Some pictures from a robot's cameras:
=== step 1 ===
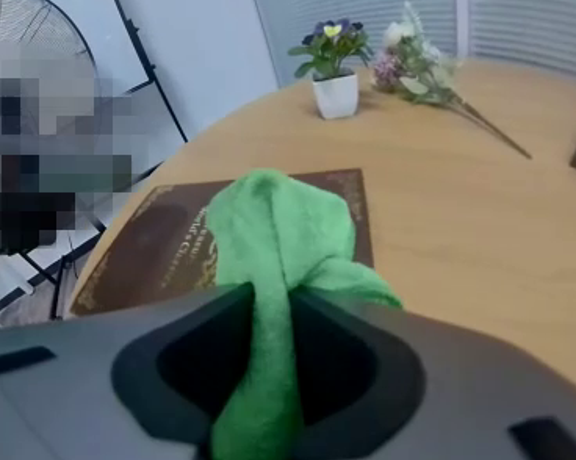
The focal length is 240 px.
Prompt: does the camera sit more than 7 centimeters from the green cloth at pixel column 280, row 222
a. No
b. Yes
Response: b

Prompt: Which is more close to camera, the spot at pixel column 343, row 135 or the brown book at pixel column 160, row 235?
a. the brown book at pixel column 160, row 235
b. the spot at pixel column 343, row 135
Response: a

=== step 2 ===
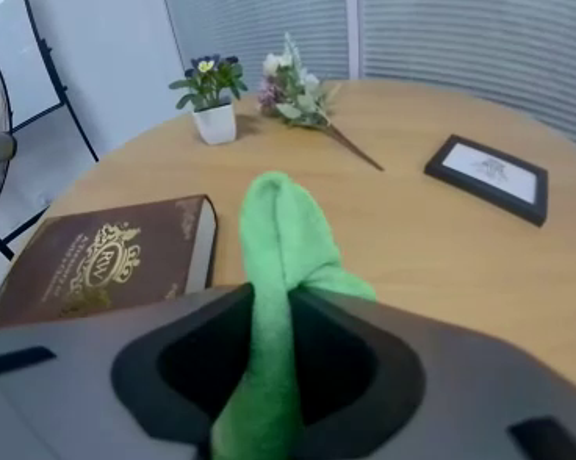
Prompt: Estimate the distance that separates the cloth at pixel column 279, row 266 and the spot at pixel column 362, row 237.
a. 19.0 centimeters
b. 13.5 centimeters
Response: b

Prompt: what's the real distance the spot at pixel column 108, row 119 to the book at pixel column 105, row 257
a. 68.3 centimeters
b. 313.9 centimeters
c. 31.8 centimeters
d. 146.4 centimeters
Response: d

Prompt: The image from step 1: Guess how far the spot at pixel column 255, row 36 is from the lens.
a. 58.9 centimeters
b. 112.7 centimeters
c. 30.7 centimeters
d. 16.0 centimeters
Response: b

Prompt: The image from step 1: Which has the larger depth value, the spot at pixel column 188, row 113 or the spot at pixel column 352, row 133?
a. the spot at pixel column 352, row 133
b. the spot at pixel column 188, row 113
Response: b

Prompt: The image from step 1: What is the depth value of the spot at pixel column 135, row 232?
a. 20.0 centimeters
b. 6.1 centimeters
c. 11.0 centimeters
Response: a

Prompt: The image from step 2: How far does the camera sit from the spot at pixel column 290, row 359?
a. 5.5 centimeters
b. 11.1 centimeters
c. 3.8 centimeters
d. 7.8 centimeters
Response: b

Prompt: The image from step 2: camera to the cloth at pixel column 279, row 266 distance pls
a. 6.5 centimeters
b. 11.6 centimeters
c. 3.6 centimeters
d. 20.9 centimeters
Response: b

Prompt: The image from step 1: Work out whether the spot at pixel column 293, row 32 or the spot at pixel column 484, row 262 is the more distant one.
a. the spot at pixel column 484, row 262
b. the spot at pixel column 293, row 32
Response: b

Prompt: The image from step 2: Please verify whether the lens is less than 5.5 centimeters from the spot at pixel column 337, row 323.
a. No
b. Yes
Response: a

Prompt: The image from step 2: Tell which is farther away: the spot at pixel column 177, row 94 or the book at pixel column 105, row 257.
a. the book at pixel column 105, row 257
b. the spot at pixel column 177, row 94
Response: b

